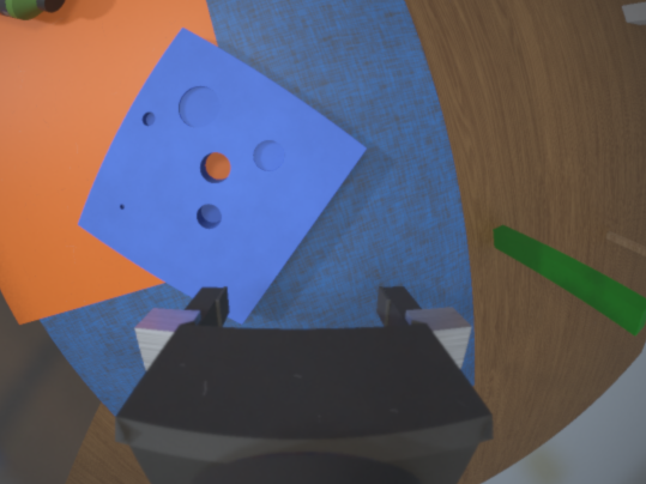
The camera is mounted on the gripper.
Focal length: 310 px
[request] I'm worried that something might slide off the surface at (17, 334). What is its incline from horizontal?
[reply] About 90°.
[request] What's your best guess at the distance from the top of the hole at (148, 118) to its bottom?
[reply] About 9 millimeters.
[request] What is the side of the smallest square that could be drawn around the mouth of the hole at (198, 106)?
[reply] About 33 millimeters.
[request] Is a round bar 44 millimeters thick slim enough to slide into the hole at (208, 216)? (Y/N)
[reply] N.
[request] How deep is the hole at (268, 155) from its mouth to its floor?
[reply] About 4 millimeters.
